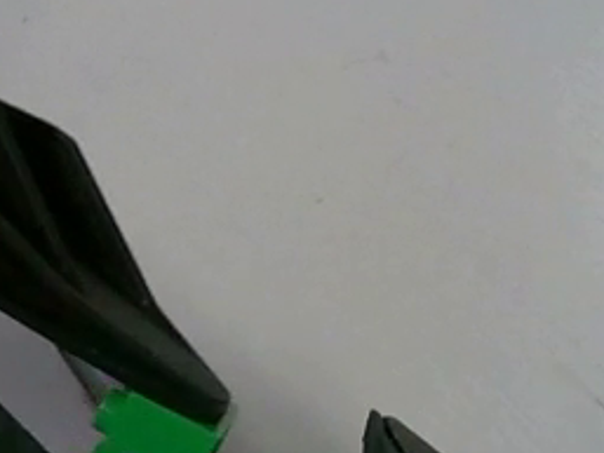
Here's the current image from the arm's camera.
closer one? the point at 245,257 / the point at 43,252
That would be the point at 43,252.
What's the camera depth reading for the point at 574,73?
It's about 43.3 centimeters away.
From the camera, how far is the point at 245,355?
Somewhere near 48.3 centimeters.
